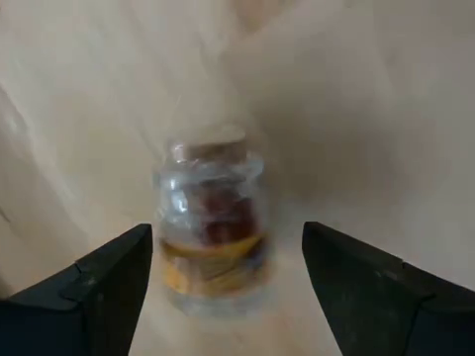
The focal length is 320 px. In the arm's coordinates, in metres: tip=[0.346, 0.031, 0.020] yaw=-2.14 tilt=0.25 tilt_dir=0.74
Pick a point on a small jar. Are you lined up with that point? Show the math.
Small jar: at (213, 222)
Spot straight below the gripper: (232, 232)
Gap right in the picture ≈ -0.007 m
Gap up in the picture ≈ 0.004 m
Picture right, in the arm's axes = (cos(yaw), sin(yaw)) = (cos(-2.14), sin(-2.14)) = (-0.539, -0.842)
Picture up, in the arm's axes = (-sin(yaw), cos(yaw)) = (0.842, -0.539)
Move = gap right × picture right + gap up × picture up = -0.007 × (-0.539, -0.842) + 0.004 × (0.842, -0.539) = (0.007, 0.004) m
Goal = tip + move = (0.346, 0.031) + (0.007, 0.004) = (0.353, 0.035) m
Length of the move = √(0.007² + 0.004²) = 0.008 m
Lined up (within 0.02 m)? 0.008 < 0.02, so yes
